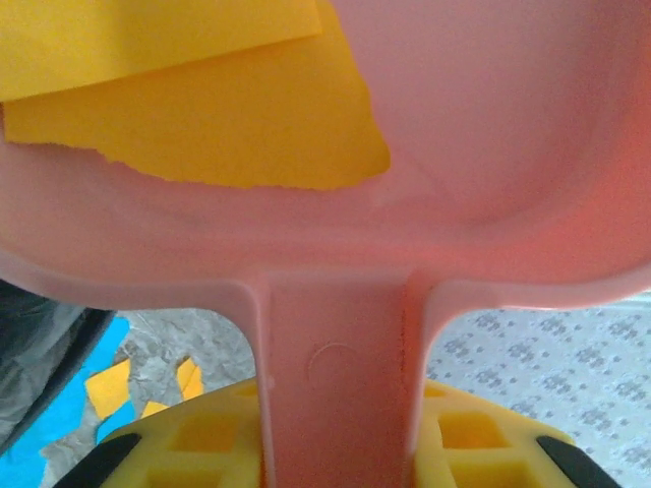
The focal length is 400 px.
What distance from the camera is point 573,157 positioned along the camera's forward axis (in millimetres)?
85

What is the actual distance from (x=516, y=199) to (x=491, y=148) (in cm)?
1.2

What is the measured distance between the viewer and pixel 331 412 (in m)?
0.062

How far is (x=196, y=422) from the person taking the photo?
0.069 metres

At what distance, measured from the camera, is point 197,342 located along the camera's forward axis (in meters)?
0.631

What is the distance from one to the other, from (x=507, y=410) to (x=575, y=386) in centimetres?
88.2

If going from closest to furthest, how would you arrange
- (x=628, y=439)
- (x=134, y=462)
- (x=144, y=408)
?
1. (x=134, y=462)
2. (x=144, y=408)
3. (x=628, y=439)

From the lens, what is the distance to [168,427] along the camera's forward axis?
66 millimetres

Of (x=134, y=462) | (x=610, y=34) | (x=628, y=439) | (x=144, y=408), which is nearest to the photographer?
(x=134, y=462)

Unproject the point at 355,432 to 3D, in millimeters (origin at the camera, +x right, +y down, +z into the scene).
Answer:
(4, 30, 63)

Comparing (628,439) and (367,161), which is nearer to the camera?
(367,161)

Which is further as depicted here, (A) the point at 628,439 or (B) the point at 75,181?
(A) the point at 628,439

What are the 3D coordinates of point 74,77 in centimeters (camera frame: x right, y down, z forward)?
(-5.2, -3.4, 8.0)

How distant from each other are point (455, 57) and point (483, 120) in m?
0.015

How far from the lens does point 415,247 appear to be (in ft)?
0.261

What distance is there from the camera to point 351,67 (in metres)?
0.085

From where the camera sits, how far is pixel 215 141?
0.087m

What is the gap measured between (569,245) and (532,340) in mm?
858

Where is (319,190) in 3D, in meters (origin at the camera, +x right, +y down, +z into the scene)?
(-0.002, -0.012, 0.090)

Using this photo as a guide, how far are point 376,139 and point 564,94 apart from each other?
41mm

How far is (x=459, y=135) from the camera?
8.7 centimetres

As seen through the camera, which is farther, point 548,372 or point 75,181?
point 548,372
